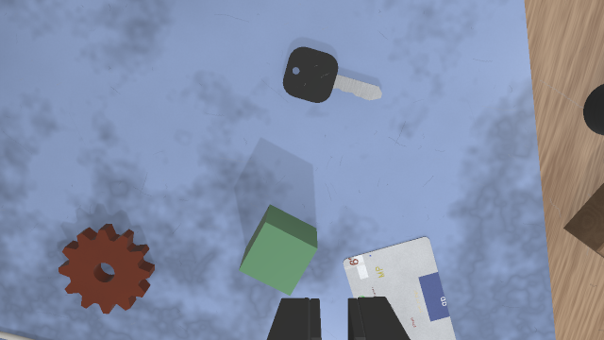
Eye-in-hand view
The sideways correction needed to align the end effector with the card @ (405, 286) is 0.05 m to the right.
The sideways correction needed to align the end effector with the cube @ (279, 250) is 0.02 m to the left.
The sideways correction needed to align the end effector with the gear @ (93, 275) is 0.13 m to the left.
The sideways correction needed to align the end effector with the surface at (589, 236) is 0.15 m to the right.
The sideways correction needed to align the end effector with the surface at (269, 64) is 0.03 m to the left.
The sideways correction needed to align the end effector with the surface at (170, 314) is 0.09 m to the left.
